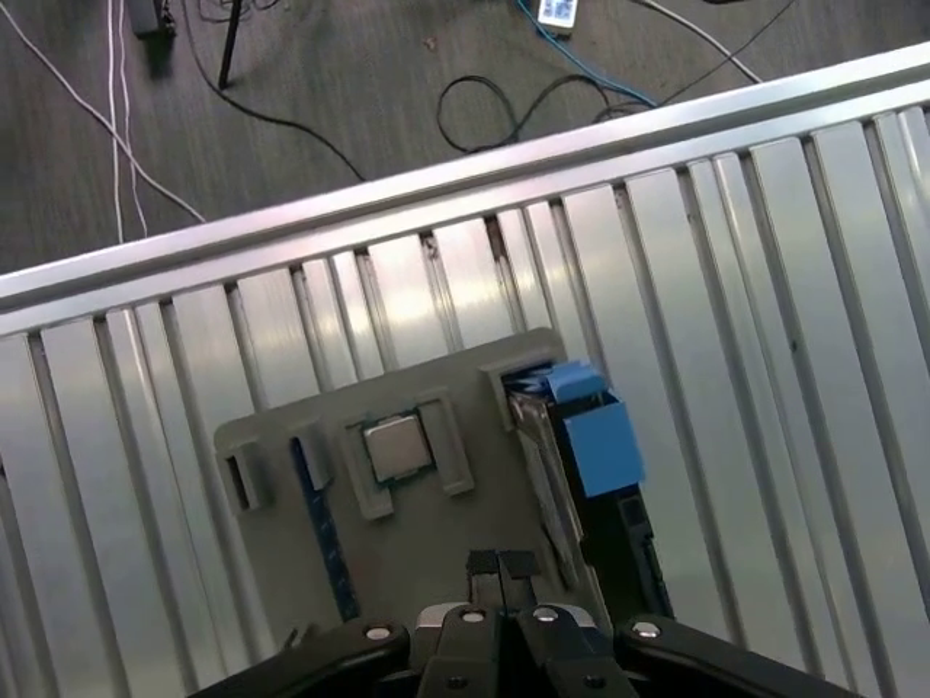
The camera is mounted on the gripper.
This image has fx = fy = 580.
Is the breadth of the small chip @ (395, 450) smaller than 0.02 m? No.
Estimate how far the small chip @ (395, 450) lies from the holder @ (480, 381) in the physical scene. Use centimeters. 6.1 cm.
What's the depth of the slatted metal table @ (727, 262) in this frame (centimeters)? 34.7 cm.
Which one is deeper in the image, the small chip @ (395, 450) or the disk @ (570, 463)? The small chip.
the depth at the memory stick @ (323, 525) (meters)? 0.315 m.
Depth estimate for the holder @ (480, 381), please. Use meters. 0.332 m.
